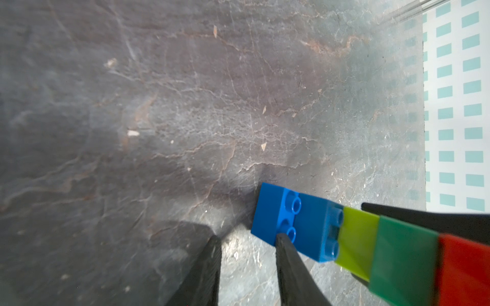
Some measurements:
With the gripper as reference, the lime brick seen at column 358, row 232 sits to the right.
Right now, the green brick seen at column 405, row 250 is 72 mm from the gripper tips.
